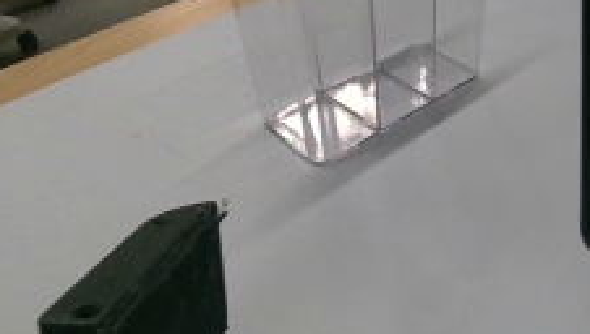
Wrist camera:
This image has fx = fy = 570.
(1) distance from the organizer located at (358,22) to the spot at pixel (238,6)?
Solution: About 6.0 cm, straight-line.
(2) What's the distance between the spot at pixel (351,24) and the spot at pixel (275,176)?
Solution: Close to 8.8 cm.
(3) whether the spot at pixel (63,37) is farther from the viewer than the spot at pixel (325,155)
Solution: yes
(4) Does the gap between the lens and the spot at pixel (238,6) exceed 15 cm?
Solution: yes
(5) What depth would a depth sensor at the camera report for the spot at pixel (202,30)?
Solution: 43.9 cm, roughly.
